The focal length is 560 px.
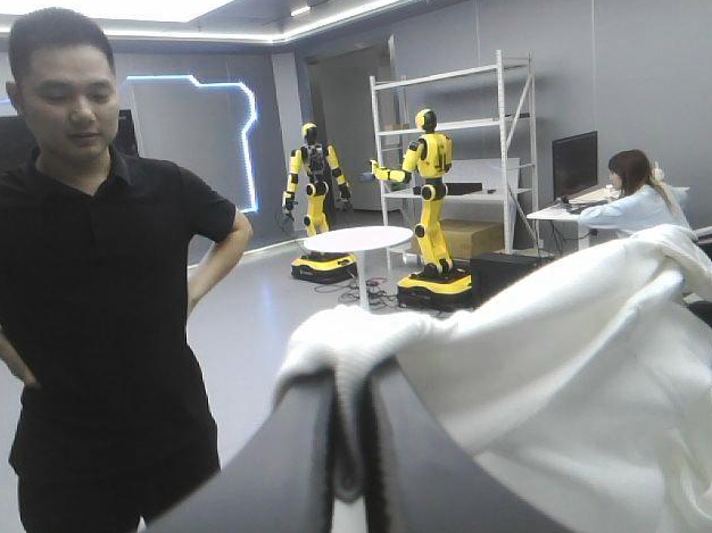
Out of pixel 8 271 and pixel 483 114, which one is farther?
pixel 483 114

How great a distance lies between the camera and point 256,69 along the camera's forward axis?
4.763m

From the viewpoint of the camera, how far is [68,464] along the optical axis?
1.120m

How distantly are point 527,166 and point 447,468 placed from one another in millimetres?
4338

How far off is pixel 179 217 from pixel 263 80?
4.033 m

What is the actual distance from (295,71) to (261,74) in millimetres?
303

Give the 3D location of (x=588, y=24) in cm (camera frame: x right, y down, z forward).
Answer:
(150.8, -157.6, 363.1)

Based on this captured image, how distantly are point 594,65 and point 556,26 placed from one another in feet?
1.225

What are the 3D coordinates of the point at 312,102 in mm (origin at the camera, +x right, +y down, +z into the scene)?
(-391, -1468, 4963)

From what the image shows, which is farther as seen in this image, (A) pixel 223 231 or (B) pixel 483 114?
(B) pixel 483 114

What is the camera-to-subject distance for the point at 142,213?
1033mm

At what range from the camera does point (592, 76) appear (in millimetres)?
3702

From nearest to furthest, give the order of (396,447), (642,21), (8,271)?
1. (396,447)
2. (8,271)
3. (642,21)

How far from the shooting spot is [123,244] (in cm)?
101.3

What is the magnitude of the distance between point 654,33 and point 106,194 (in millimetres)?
3545

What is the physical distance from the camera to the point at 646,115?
3.553 m

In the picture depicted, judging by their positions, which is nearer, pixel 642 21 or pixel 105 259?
pixel 105 259

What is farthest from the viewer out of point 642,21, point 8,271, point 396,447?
point 642,21

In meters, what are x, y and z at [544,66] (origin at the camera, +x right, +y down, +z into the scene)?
(1.305, -1.393, 3.884)

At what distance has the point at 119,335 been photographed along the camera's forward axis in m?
1.068

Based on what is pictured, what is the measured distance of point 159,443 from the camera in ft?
3.949

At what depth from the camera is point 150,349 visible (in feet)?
3.702

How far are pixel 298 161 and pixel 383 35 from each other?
1296 millimetres
